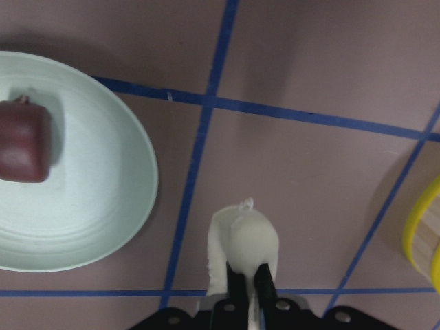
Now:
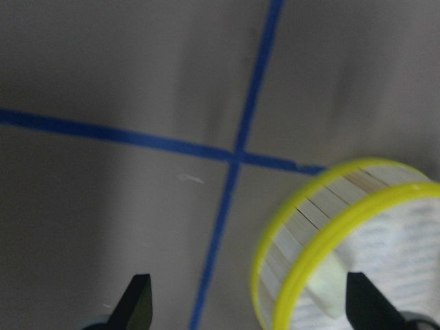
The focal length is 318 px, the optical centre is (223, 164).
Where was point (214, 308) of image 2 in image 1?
[378, 242]
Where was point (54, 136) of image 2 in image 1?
[316, 124]
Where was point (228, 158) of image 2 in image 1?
[419, 137]
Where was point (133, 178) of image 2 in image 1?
[354, 151]
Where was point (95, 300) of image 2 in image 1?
[307, 234]
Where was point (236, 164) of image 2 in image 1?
[422, 141]
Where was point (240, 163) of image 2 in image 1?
[426, 141]
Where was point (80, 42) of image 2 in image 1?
[350, 59]
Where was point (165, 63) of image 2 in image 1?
[398, 71]
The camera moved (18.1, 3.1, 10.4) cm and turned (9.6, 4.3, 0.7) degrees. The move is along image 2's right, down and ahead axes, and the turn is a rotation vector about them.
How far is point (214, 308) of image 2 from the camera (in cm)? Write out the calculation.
Match in image 1: (378, 242)
Lens distortion: small
Without the rotation = (378, 242) rotated by (-9.6, -4.3, -0.7) degrees = (358, 296)
Disparity in x = 358 - 214 = 144 px
Pixels from centre = 358 - 223 = 135 px
Depth = (focal length × move right - pixels from centre × move ahead) / disparity = (318 × 18.1 - 135 × 10.4) / 144 = (5755.8 - 1404) / 144 = 4351.8 / 144 = 30.2 cm
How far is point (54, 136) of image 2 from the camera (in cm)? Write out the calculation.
Match in image 1: (316, 124)
Lens distortion: small
Without the rotation = (316, 124) rotated by (-9.6, -4.3, -0.7) degrees = (290, 177)
Disparity in x = 290 - 54 = 236 px
Pixels from centre = 290 - 223 = 67 px
Depth = (focal length × move right - pixels from centre × move ahead) / disparity = (318 × 18.1 - 67 × 10.4) / 236 = (5755.8 - 696.8) / 236 = 5059 / 236 = 21.4 cm
